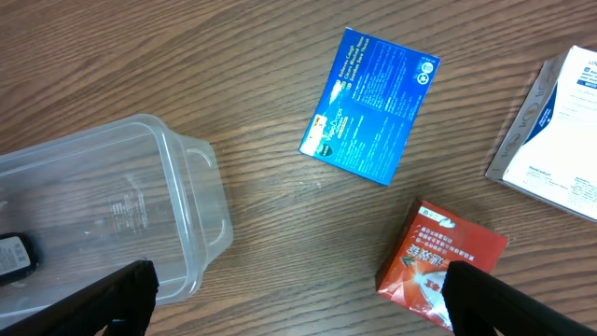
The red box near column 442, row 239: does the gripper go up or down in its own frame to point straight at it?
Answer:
down
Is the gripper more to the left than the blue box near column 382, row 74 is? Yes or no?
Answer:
yes
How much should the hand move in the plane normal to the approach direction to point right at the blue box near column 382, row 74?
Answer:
right: 7.1 cm, up: 3.7 cm
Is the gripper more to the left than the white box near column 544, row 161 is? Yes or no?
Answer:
yes
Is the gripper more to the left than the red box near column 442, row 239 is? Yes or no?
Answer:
yes
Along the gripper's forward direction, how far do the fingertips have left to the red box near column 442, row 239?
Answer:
~12.4 cm
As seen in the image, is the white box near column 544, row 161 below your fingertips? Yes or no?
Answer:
no
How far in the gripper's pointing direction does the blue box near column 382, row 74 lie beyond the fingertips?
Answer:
~18.7 cm
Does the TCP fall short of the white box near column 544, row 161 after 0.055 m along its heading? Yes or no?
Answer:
yes
